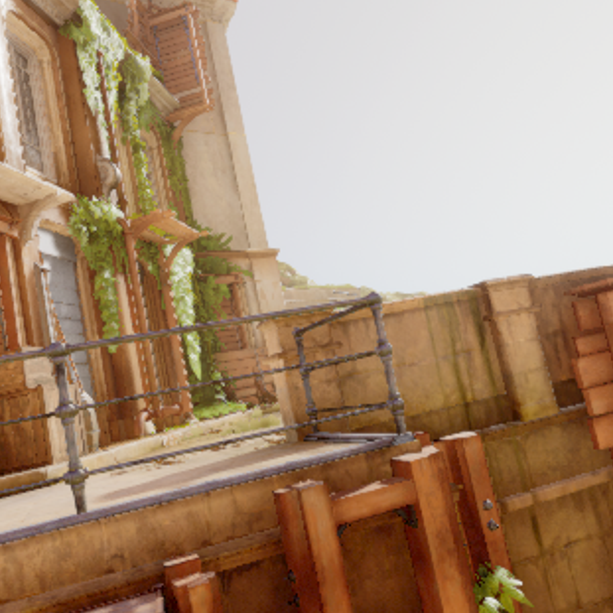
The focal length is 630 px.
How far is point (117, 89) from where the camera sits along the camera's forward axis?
13.9 meters

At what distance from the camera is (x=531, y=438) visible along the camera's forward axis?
6.57 meters

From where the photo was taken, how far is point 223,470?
4731 millimetres

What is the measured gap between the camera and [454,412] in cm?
644

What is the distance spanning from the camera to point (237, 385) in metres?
17.6

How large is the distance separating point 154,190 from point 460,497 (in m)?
14.7

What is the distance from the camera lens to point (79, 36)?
496 inches

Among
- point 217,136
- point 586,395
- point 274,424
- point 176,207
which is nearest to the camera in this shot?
point 586,395

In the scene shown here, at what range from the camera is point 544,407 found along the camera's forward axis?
6682mm

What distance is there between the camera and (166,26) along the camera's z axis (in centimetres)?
1850

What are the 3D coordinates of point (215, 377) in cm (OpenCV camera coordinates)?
(-243, 186, 1667)

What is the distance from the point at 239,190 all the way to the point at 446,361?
13.8 metres

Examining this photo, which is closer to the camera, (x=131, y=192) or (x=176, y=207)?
(x=131, y=192)

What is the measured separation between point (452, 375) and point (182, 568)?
3946mm

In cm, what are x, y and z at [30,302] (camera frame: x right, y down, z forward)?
(-434, -7, 978)

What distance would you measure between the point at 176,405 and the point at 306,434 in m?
6.54

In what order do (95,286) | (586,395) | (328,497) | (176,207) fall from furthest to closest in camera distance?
(176,207)
(95,286)
(586,395)
(328,497)

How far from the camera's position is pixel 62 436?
316 inches

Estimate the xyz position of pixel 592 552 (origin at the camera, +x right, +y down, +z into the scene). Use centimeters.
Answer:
(290, 251, 656)

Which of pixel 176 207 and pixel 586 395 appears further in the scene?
pixel 176 207

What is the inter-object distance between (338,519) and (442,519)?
2.09 ft

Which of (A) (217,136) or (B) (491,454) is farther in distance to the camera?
(A) (217,136)

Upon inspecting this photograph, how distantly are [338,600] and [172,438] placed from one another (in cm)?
684
